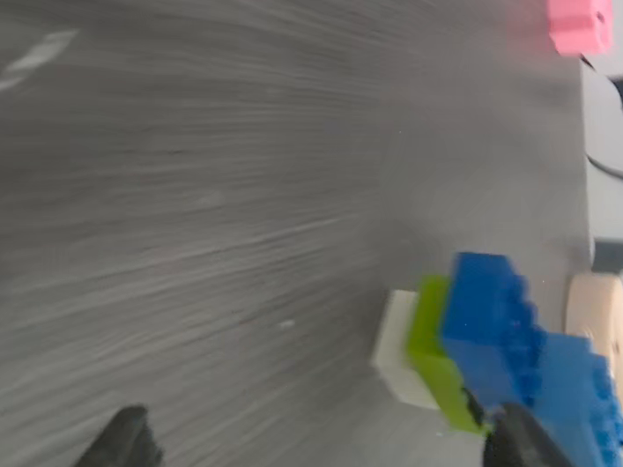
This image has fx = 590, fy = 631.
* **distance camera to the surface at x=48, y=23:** 0.120 metres
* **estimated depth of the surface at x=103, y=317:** 0.141 metres
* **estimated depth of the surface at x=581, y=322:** 0.563 metres
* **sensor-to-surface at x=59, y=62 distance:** 0.124 metres
